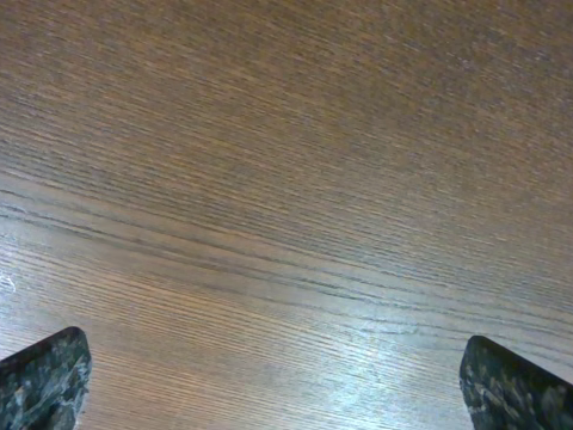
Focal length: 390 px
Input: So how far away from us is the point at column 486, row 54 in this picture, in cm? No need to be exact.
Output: Around 16 centimeters.
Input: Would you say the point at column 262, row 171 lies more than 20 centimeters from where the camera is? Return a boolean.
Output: False
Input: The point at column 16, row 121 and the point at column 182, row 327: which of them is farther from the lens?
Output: The point at column 182, row 327, it's more distant.
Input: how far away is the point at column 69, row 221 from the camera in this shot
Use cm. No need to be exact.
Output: That's 17 centimeters.
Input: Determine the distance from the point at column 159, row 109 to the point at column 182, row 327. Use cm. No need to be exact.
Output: Around 10 centimeters, point to point.
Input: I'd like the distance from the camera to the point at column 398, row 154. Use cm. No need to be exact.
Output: Looks like 17 centimeters.
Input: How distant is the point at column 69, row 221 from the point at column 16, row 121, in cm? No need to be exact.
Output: The distance is about 5 centimeters.
